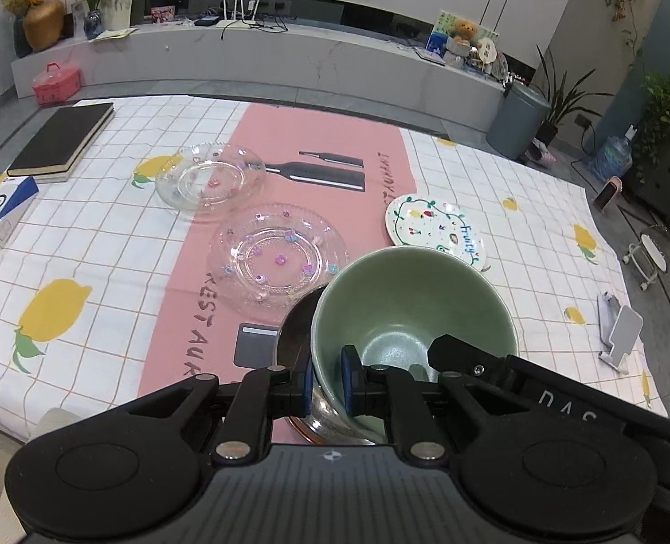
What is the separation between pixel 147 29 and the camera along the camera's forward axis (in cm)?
117.4

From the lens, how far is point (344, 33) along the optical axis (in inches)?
55.32

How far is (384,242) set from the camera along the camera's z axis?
0.39 metres

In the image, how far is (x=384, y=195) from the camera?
448 millimetres

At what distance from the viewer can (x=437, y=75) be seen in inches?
55.67

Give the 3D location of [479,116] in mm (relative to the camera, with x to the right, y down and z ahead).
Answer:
(803, -864, 1570)

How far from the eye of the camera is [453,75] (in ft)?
4.60

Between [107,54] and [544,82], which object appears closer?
[107,54]

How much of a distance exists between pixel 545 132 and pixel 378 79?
1.07m

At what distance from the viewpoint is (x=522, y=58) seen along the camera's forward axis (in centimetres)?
144.8

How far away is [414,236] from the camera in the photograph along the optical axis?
40.2 centimetres

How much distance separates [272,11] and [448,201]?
1587 millimetres

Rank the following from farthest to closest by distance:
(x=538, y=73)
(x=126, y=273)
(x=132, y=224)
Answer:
(x=538, y=73)
(x=132, y=224)
(x=126, y=273)

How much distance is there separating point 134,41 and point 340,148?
1.59 meters

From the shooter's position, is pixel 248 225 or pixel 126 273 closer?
pixel 126 273

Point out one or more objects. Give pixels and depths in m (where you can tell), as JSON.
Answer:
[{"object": "dark card", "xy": [255, 344], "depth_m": 0.285}, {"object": "white painted plate", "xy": [436, 227], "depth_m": 0.423}, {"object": "black notebook", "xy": [62, 141], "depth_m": 0.368}, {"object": "blue-white box", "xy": [2, 209]}, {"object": "white phone stand", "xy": [621, 333]}]

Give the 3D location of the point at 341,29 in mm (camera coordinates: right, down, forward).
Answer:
(39, -1298, 1428)

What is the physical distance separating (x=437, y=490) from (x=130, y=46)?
198.5 cm
